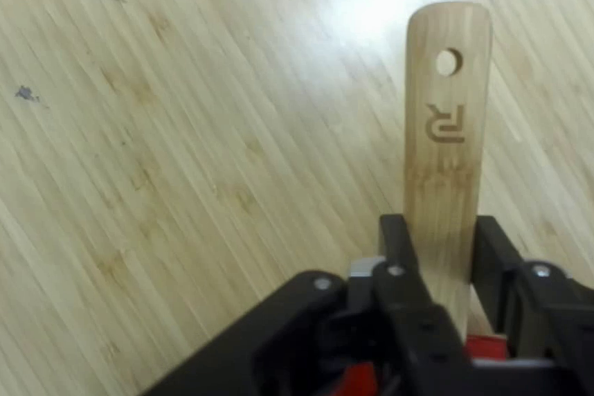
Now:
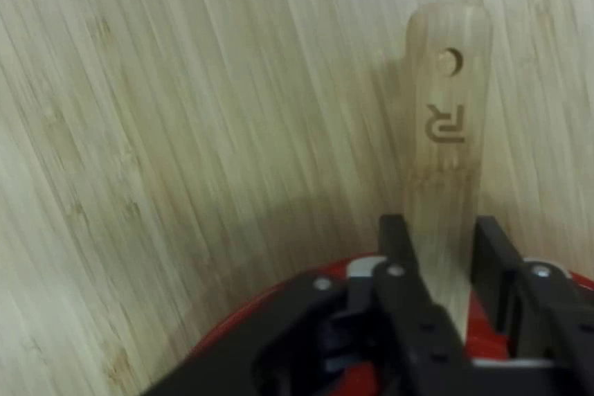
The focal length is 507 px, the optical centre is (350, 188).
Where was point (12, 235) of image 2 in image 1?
out of view
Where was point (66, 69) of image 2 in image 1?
[85, 389]
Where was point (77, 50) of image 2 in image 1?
[92, 371]
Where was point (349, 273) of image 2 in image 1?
on the gripper
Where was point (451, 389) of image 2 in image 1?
on the gripper
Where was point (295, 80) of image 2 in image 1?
hidden
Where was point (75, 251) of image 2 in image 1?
out of view
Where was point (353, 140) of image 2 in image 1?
hidden
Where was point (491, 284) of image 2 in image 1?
on the gripper
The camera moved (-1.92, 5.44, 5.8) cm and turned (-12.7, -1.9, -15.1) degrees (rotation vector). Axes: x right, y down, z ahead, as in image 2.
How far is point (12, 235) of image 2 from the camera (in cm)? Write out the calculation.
Match in image 1: out of view, so can't triangulate
Depth ≈ 22.7 cm
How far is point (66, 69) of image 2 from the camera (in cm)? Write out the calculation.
Match in image 1: (85, 389)
Lens distortion: small
With the camera's turn undone = (85, 389) rotated by (12.7, 1.9, 15.1) degrees = (91, 199)
Shift in y = 199 - 69 = 130 px
Pixels from centre = 199 - 188 = 11 px
Depth = (focal length * move down - pixels from centre * move ahead) / shift = (507 * 5.44 - 11 * 5.8) / 130 = (2758.08 - 63.8) / 130 = 2694.28 / 130 = 20.7 cm
